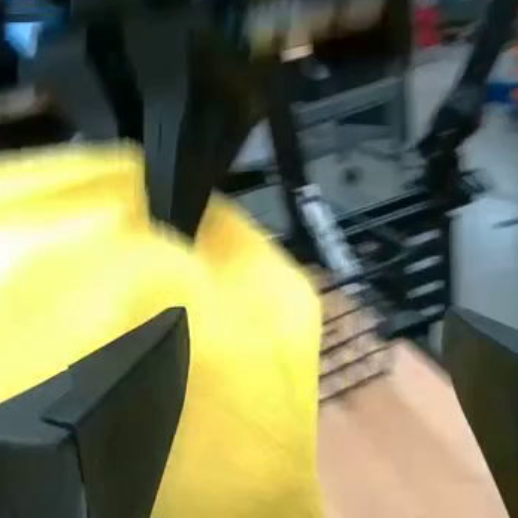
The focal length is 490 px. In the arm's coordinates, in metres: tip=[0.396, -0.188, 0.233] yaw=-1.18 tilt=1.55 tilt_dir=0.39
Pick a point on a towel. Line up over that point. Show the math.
Towel: pixel (18, 324)
Spot straight below the gripper: below the image
Error right in the image ~ -0.069 m
Error up in the image ~ 0.006 m
Image right, in the arm's axes = (cos(yaw), sin(yaw)) = (cos(-1.18), sin(-1.18)) = (0.381, -0.925)
Image up, in the arm's axes = (-sin(yaw), cos(yaw)) = (0.925, 0.381)
Move = error right * image right + error up * image up = -0.069 * (0.381, -0.925) + 0.006 * (0.925, 0.381) = (-0.021, 0.066) m
Target = tip + move = (0.396, -0.188) + (-0.021, 0.066) = (0.375, -0.122) m
Distance to move = sqrt((-0.021)**2 + 0.066**2) = 0.069 m
Lined up before the move (within 0.02 m)? 0.069 >= 0.02, so no
